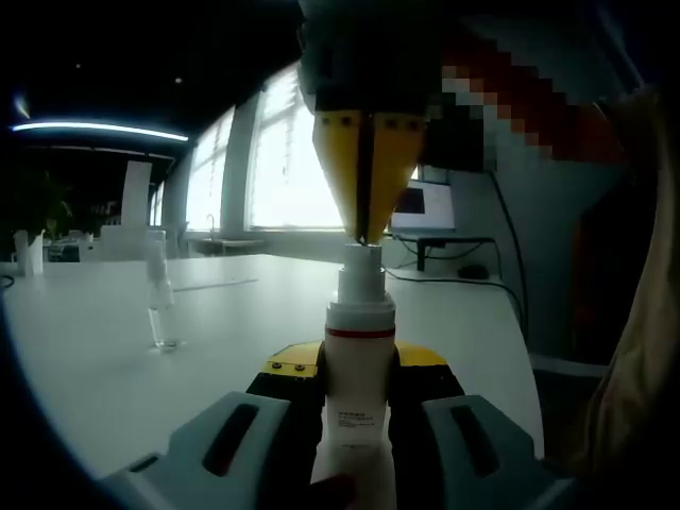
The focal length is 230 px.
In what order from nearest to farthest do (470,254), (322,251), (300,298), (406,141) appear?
1. (406,141)
2. (300,298)
3. (470,254)
4. (322,251)

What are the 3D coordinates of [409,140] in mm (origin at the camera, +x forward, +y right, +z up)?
(85, 27, 45)

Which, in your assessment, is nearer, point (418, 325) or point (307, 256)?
point (418, 325)

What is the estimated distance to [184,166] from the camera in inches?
136.28

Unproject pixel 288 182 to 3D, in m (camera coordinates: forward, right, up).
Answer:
(1.844, -0.497, 0.560)

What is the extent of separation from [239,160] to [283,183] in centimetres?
88.6

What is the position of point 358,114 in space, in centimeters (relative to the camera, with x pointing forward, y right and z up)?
(8.5, 0.5, 5.7)

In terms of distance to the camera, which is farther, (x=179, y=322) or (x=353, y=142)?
(x=179, y=322)

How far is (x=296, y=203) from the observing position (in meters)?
1.777

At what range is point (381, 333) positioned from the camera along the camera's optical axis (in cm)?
8.2

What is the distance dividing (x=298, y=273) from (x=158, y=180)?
5756mm

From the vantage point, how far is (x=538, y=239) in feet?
2.467

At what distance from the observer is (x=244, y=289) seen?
44.5 centimetres

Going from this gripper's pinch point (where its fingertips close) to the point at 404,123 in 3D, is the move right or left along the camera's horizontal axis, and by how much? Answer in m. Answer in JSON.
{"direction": "right", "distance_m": 0.027}

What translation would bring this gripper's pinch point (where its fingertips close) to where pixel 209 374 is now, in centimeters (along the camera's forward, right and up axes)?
(1.6, -11.1, -5.6)

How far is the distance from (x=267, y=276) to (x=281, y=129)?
6.101ft

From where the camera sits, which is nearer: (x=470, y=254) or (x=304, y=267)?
(x=304, y=267)

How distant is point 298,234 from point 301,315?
144.5cm

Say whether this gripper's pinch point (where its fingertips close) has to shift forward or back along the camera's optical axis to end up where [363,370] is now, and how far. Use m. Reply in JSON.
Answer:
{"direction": "back", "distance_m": 0.042}

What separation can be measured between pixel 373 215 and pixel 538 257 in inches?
43.01

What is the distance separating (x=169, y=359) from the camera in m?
0.143

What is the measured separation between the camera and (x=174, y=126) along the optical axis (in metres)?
2.752

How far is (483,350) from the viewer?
0.185 m

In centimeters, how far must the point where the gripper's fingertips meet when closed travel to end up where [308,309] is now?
23.2

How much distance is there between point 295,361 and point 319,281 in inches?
19.68

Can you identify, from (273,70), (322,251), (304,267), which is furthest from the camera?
(273,70)

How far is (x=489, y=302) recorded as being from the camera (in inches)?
13.77
